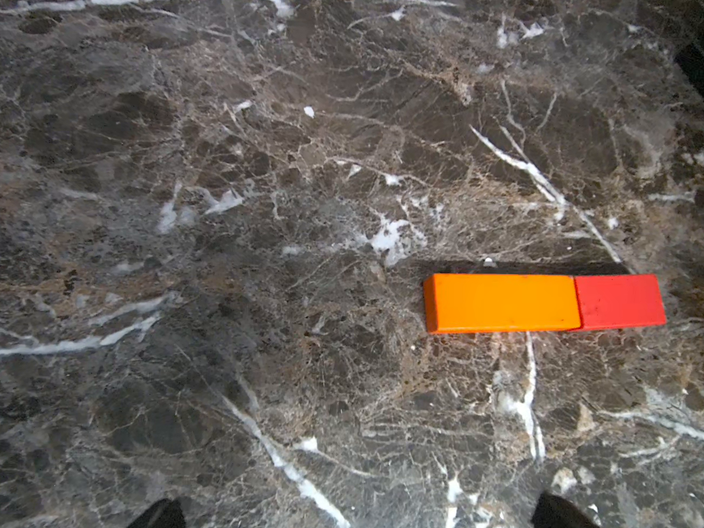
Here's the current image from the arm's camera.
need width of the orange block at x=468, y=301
30 mm.
